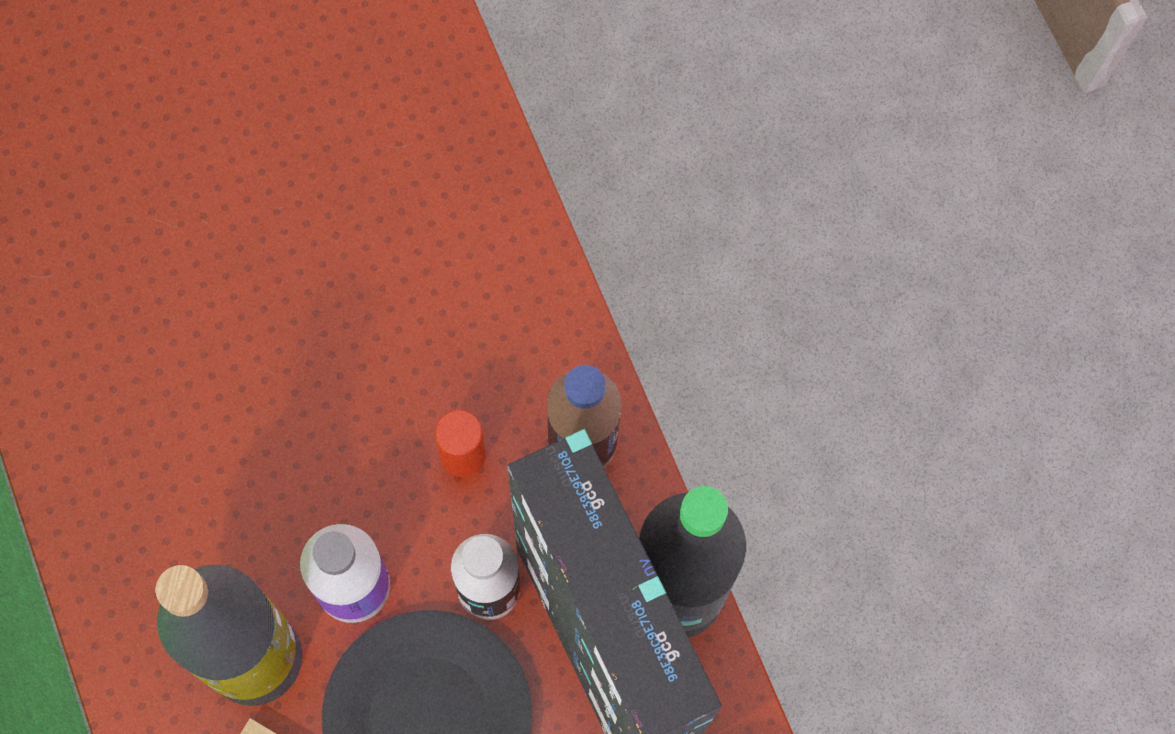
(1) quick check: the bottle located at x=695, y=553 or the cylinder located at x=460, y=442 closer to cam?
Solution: bottle
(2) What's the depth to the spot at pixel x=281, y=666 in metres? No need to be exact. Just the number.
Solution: 1.4
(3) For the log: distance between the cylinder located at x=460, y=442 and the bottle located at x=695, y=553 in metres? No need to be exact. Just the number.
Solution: 0.3
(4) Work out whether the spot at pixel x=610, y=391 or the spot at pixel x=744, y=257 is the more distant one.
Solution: spot at pixel x=744, y=257
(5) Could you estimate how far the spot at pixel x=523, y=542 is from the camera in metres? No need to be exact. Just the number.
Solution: 1.4
